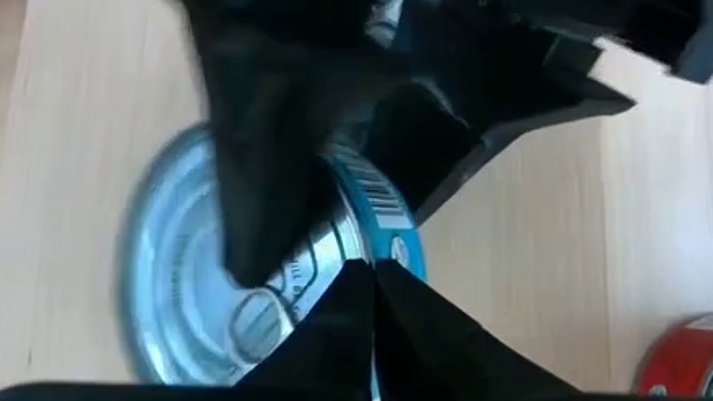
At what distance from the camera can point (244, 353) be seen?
11.5 cm

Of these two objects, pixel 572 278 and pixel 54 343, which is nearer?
pixel 54 343

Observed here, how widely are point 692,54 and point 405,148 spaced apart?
7.1 cm

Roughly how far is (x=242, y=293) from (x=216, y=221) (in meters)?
0.018

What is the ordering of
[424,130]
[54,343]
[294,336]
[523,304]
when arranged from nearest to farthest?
[294,336], [424,130], [54,343], [523,304]

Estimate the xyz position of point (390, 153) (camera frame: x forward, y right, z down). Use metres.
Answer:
(0.143, 0.009, -0.013)

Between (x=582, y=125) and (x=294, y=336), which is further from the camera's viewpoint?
(x=582, y=125)

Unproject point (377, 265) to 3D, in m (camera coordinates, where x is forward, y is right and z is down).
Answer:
(0.104, 0.004, 0.013)

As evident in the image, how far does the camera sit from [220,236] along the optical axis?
120 mm

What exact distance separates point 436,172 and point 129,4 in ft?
0.461

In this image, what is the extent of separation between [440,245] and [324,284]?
0.099m

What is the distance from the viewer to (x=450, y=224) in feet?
0.678

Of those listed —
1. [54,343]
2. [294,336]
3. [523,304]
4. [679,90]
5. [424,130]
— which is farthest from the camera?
[679,90]

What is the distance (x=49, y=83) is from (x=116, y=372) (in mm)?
108

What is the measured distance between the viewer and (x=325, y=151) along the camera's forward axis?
0.372ft

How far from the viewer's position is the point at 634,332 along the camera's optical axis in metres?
0.215

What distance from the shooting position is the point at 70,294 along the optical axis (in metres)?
0.175

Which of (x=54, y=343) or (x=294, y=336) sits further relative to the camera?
(x=54, y=343)

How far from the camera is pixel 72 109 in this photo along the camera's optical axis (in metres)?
0.185

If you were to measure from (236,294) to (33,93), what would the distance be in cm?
12.7

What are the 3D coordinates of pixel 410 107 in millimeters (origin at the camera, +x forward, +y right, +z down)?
(141, 14, -24)

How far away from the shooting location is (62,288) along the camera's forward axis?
0.575 feet

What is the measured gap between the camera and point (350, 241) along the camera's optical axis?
11.3 cm
